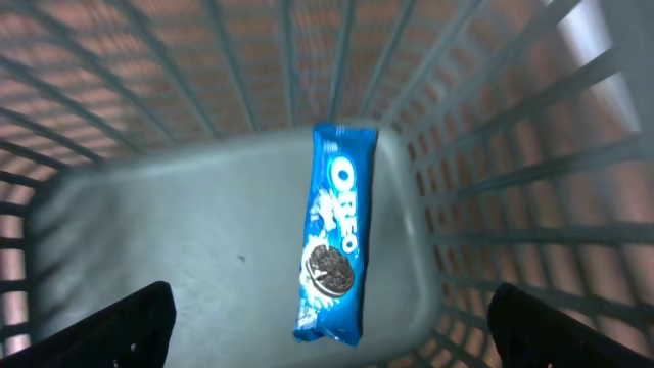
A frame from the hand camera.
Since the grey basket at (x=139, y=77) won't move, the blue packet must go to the left in the image to meet it.
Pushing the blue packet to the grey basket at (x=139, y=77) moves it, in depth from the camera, closer
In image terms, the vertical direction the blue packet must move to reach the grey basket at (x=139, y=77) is up.
